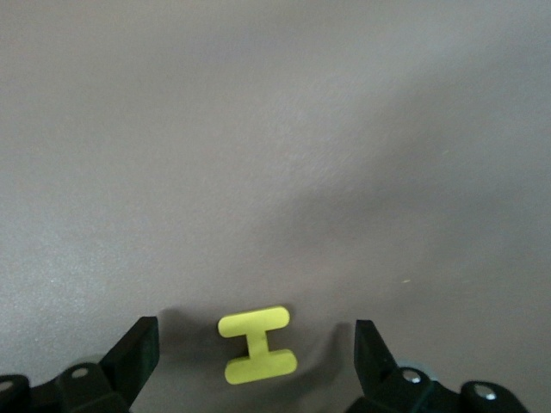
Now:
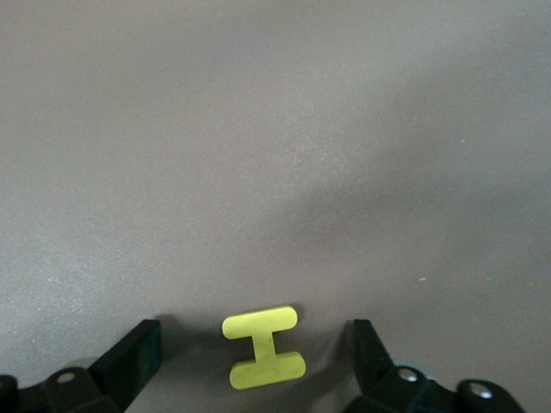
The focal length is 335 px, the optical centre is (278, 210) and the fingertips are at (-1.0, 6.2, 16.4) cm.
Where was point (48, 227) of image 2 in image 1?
[51, 230]
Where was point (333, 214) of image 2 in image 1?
[324, 220]
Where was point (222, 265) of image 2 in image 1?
[218, 267]
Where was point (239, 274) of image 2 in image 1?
[235, 276]
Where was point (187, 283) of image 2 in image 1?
[185, 284]
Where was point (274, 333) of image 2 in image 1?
[267, 332]
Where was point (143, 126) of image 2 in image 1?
[143, 134]
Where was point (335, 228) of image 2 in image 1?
[325, 233]
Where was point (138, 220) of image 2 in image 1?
[138, 224]
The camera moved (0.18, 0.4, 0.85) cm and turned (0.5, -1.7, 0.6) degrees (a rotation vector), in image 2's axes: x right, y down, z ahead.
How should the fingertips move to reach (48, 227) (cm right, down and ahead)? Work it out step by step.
Same point in image 1: (51, 230)
Lens distortion: small
With the camera's turn undone = (51, 230) rotated by (-0.5, 1.7, -0.6) degrees = (65, 235)
Shift in x = 65 - 48 = 17 px
Pixels from centre = 65 - 278 = -213 px
Depth = (focal length * move right - pixels from centre * move ahead) / shift = (335 * 0.18 - (-213) * 0.85) / 17 = (60.3 - (-181.05)) / 17 = 241.35 / 17 = 14.2 cm
Right of the camera ≈ -9.9 cm
Down from the camera ≈ 0.7 cm
Offset = (right, down, depth) - fingertips = (-9.9, 0.7, 14.2) - (-1.0, 6.2, 16.4) = (-8.9, -5.5, -2.2) cm
Between the fingers? no
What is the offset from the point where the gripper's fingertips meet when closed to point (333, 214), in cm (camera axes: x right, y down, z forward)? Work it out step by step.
Same point in image 1: (324, 220)
Lens distortion: small
With the camera's turn undone = (324, 220) rotated by (-0.5, 1.7, -0.6) degrees = (334, 222)
Shift in y = 222 - 214 = 8 px, too small to triangulate
Depth ≈ 15.4 cm
Right of the camera = (x - centre x) * depth / focal length = (333 - 278) * 15.4 / 335 = 2.5 cm
Down from the camera = (y - centre y) * depth / focal length = (214 - 210) * 15.4 / 335 = 0.2 cm
Offset = (right, down, depth) - fingertips = (2.5, 0.2, 15.4) - (-1.0, 6.2, 16.4) = (3.5, -6.0, -1.0) cm
Between the fingers? no
